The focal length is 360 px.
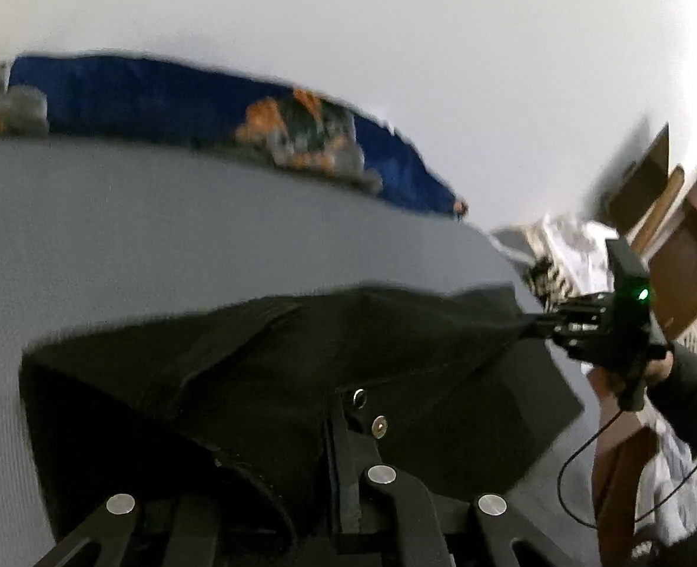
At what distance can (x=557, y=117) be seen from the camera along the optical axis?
34.90 inches

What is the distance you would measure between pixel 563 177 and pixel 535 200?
163 mm

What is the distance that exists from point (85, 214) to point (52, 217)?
1.29 inches

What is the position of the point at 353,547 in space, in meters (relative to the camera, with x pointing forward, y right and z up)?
(0.064, 0.003, -0.057)

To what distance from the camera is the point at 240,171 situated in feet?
1.540

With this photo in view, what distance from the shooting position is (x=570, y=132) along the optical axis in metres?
0.970

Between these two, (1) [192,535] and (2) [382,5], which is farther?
(2) [382,5]

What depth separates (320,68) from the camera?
1.724 ft

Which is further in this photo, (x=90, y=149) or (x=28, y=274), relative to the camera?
(x=90, y=149)

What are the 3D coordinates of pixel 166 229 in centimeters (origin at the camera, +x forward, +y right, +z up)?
(31.1, -17.0, 5.4)

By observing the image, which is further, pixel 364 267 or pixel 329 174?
pixel 329 174

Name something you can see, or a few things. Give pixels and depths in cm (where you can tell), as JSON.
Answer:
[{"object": "blue blanket", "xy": [161, 98], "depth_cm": 35.2}, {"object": "grey bed", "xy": [125, 228], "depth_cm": 27.9}, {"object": "thin black cable", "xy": [559, 481]}, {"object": "black pants", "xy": [242, 375]}]

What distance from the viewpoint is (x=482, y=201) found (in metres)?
1.023

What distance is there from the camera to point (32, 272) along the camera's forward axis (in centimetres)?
19.3

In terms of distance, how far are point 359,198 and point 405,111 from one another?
0.221 meters

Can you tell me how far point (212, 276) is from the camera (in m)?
0.302

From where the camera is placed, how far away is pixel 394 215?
26.37 inches

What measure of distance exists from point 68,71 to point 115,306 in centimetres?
31.2
